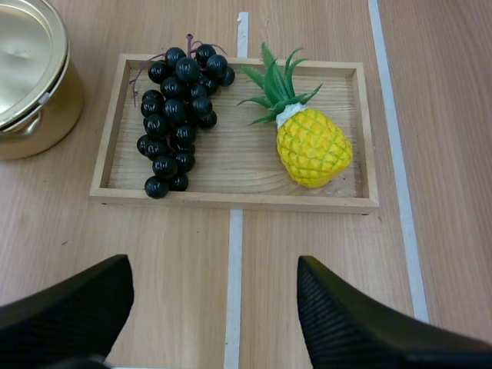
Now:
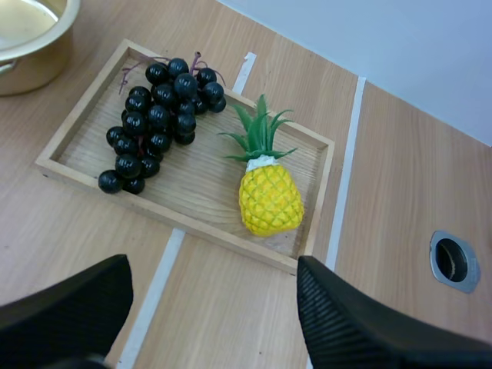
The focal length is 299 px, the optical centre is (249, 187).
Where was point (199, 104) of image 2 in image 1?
[208, 83]
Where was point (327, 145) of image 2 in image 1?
[354, 70]
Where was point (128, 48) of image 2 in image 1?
[127, 61]
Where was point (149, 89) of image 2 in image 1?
[159, 90]
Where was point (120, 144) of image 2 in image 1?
[150, 150]
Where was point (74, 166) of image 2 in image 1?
[123, 186]
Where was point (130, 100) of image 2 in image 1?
[144, 106]
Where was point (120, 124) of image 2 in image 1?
[145, 132]
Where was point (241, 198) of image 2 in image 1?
[282, 156]
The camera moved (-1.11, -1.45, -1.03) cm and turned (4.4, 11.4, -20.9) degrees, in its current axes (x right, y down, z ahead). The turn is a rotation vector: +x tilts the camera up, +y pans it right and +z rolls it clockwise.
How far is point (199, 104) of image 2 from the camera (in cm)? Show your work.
Same point in image 1: (208, 83)
Lens distortion: small
With the camera's turn undone = (208, 83) rotated by (-4.4, -11.4, 20.9) degrees = (185, 86)
Disparity in y = 86 − 104 = -18 px
Pixels from centre = 86 − 187 = -101 px
Depth = (focal length × move down − pixels from centre × move ahead) / disparity = (299 × (-1.45) − (-101) × (-1.03)) / (-18) = (-433.55 − 104.03) / (-18) = -537.58 / (-18) = 29.9 cm
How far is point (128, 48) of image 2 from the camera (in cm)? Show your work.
Same point in image 1: (127, 61)
Lens distortion: small
With the camera's turn undone = (127, 61) rotated by (-4.4, -11.4, 20.9) degrees = (112, 29)
Disparity in y = 29 − 48 = -19 px
Pixels from centre = 29 − 187 = -158 px
Depth = (focal length × move down − pixels from centre × move ahead) / disparity = (299 × (-1.45) − (-158) × (-1.03)) / (-19) = (-433.55 − 162.74) / (-19) = -596.29 / (-19) = 31.4 cm
